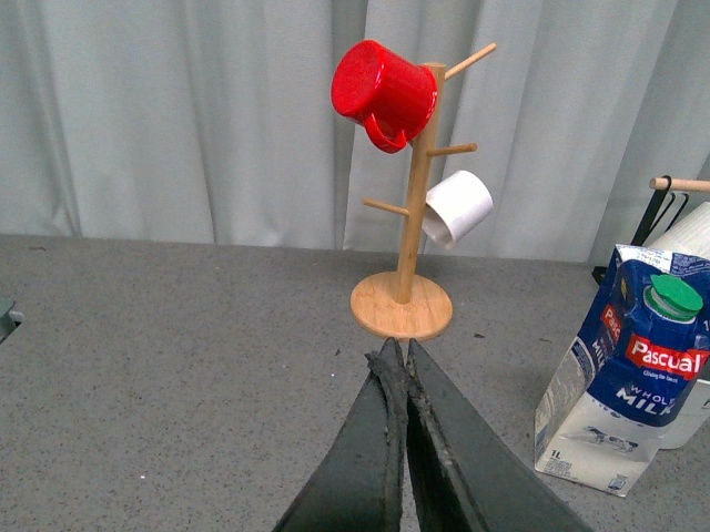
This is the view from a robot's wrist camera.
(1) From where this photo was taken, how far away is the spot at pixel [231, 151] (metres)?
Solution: 0.614 metres
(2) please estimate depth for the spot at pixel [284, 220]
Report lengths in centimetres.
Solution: 66.2 centimetres
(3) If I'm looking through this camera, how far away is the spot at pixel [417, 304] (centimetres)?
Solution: 56.8 centimetres
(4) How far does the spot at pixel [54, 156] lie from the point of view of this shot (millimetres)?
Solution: 621 millimetres
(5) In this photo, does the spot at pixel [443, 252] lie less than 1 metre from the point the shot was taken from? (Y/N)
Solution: Y
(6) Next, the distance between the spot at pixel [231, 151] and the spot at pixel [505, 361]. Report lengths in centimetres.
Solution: 45.1 centimetres
